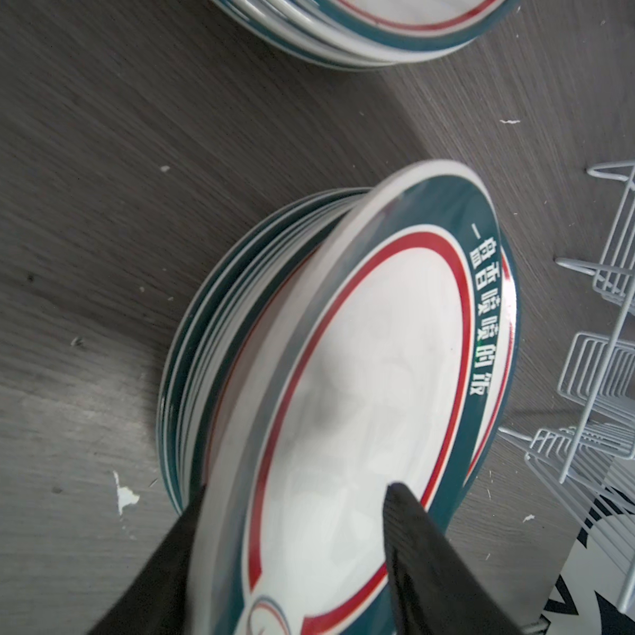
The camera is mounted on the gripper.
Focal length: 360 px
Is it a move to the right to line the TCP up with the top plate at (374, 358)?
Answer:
yep
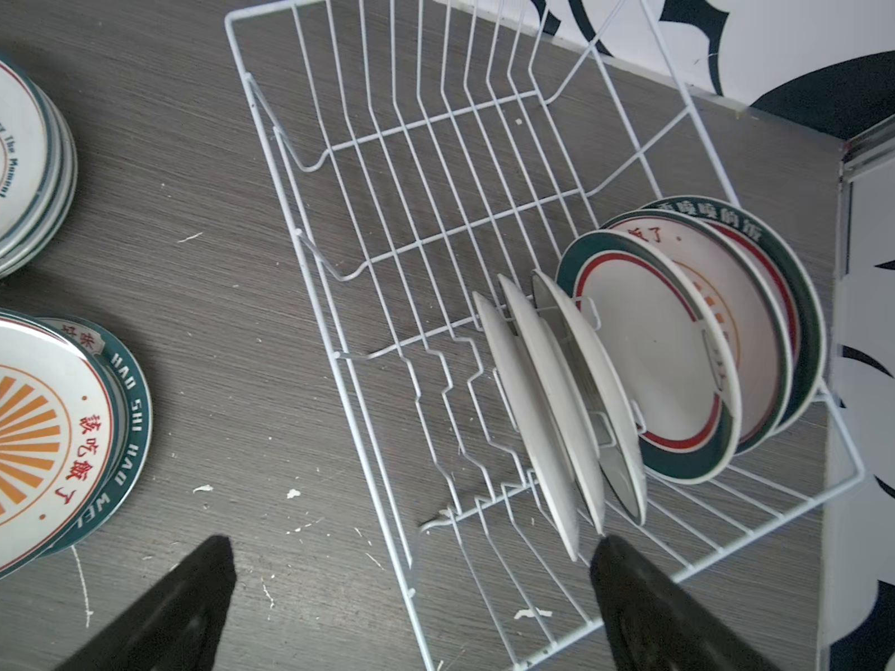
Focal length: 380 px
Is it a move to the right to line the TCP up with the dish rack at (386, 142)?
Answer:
nope
